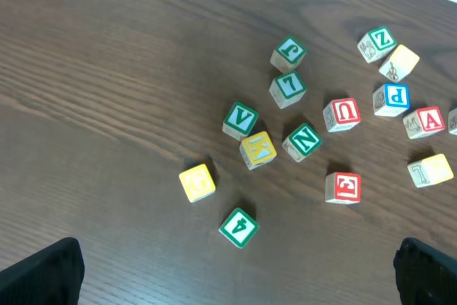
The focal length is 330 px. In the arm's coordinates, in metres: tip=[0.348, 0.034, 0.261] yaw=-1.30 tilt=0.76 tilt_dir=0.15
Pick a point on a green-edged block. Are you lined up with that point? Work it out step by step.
Green-edged block: pixel (239, 227)
Where the gripper would land if it went straight down: (207, 246)
Gap right in the picture ≈ 0.031 m
Gap up in the picture ≈ 0.019 m
Picture right, in the arm's axes = (cos(yaw), sin(yaw)) = (cos(-1.30), sin(-1.30)) = (0.267, -0.964)
Picture up, in the arm's axes = (-sin(yaw), cos(yaw)) = (0.964, 0.267)
Move = gap right × picture right + gap up × picture up = 0.031 × (0.267, -0.964) + 0.019 × (0.964, 0.267) = (0.027, -0.025) m
Target = tip + move = (0.348, 0.034) + (0.027, -0.025) = (0.375, 0.009) m
Length of the move = √(0.027² + (-0.025)²) = 0.037 m
Lined up (within 0.02 m)? 0.037 ≥ 0.02, so no
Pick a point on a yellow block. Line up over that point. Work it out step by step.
Yellow block: pixel (199, 187)
Where the gripper would land if it went straight down: (207, 246)
Gap right in the picture ≈ -0.011 m
Gap up in the picture ≈ 0.059 m
Picture right, in the arm's axes = (cos(yaw), sin(yaw)) = (cos(-1.30), sin(-1.30)) = (0.267, -0.964)
Picture up, in the arm's axes = (-sin(yaw), cos(yaw)) = (0.964, 0.267)
Move = gap right × picture right + gap up × picture up = -0.011 × (0.267, -0.964) + 0.059 × (0.964, 0.267) = (0.054, 0.026) m
Target = tip + move = (0.348, 0.034) + (0.054, 0.026) = (0.402, 0.060) m
Length of the move = √(0.054² + 0.026²) = 0.060 m
Lined up before moving (within 0.02 m)? 0.060 ≥ 0.02, so no
